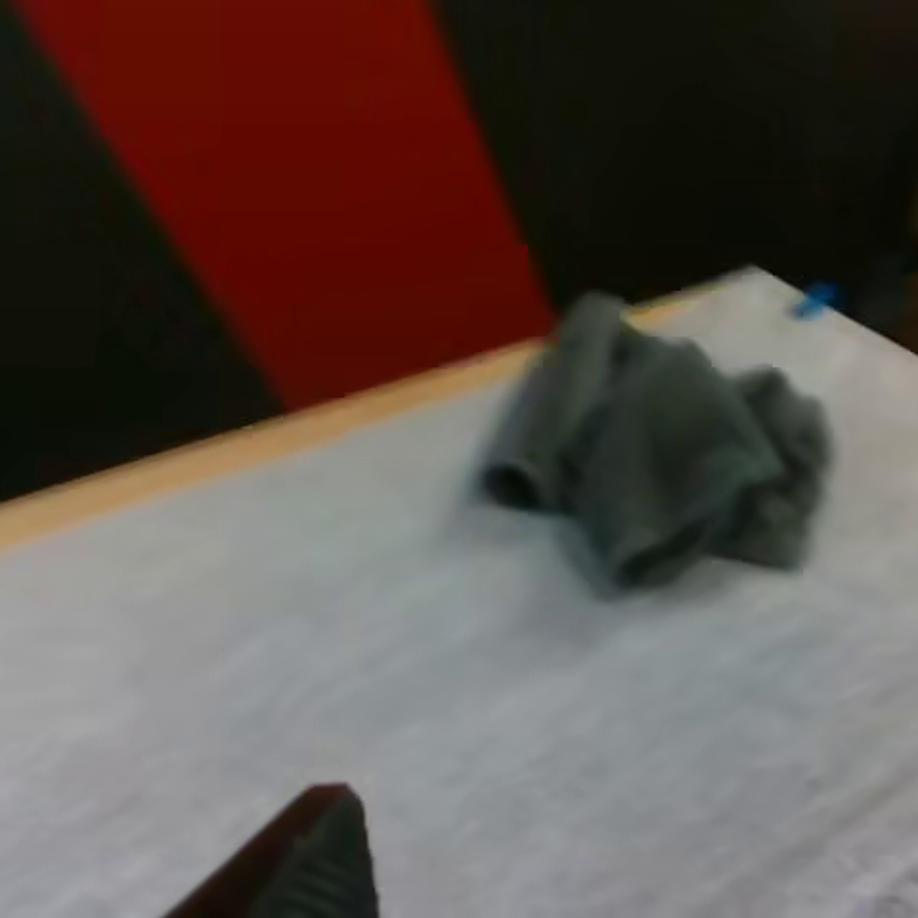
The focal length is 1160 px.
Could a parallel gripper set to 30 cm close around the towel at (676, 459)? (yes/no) Yes.
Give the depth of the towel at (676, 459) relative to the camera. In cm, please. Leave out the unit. 66.0
